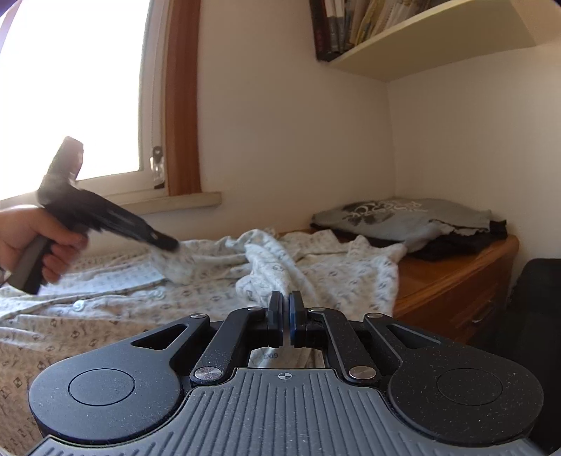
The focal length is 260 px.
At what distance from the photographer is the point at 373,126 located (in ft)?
2.28

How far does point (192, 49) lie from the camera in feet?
1.50

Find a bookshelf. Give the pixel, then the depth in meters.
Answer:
(421, 42), 0.406 meters

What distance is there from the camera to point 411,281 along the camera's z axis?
294 mm

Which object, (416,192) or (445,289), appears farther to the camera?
(416,192)

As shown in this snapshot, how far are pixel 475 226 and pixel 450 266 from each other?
0.644 ft

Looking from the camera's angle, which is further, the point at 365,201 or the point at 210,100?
the point at 365,201

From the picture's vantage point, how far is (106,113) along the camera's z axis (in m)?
0.48

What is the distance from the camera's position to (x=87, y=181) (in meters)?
0.49

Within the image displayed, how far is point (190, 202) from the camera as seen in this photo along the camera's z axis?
0.51 metres

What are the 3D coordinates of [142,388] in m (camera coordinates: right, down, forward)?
(-0.033, 0.035, 0.045)

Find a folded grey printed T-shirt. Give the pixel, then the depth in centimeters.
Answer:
[403, 214], 45.1 centimeters

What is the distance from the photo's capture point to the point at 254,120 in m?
0.56

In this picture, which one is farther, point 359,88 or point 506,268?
point 359,88

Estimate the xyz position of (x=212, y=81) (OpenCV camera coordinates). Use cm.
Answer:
(-16.7, -34.4, 49.8)

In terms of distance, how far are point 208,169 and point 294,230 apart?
0.25 metres

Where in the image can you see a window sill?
(158, 203)

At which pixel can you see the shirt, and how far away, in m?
[105, 316], 0.208 m

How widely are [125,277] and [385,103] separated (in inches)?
31.86

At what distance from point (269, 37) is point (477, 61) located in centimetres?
53.7

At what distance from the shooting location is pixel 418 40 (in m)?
0.40
